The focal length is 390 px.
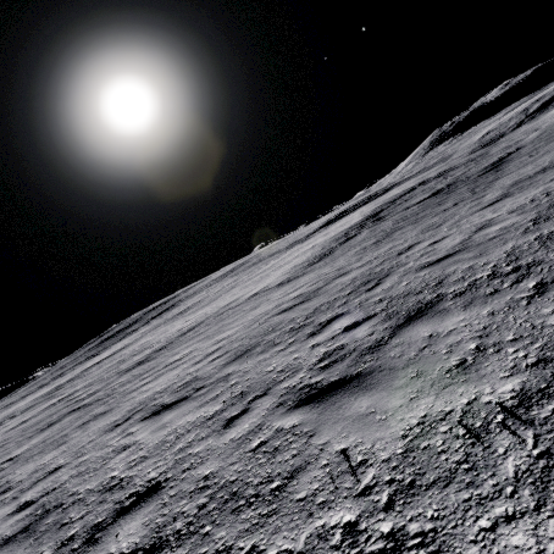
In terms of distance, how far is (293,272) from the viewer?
58.2 ft

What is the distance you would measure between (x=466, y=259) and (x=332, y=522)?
206 inches

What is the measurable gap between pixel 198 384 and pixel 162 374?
3.74 metres

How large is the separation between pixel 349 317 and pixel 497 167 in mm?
12852

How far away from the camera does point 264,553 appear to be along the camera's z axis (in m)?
2.62

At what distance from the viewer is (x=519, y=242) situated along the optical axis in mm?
5933

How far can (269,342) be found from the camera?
26.4ft

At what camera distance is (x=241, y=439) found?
14.4 ft

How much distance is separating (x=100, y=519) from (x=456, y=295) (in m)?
5.01

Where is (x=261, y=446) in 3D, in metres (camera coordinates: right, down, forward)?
(-0.14, 1.72, 3.99)

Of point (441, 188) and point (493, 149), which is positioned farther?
point (493, 149)

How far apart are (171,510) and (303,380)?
208 centimetres

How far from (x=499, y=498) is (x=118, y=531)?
11.5 ft

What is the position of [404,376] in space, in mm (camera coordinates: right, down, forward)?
(1283, 997, 3831)

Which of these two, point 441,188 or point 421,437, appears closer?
point 421,437

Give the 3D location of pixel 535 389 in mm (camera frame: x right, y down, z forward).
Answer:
(1860, 814, 2695)

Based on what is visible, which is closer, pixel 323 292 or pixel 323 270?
pixel 323 292

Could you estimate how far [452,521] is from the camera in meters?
2.09

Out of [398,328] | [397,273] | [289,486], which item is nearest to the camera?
[289,486]

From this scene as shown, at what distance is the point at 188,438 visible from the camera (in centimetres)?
528

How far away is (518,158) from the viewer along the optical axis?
14994 mm

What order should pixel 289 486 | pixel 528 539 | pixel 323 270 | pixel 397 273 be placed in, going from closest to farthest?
pixel 528 539
pixel 289 486
pixel 397 273
pixel 323 270

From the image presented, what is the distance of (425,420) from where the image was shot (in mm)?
3017
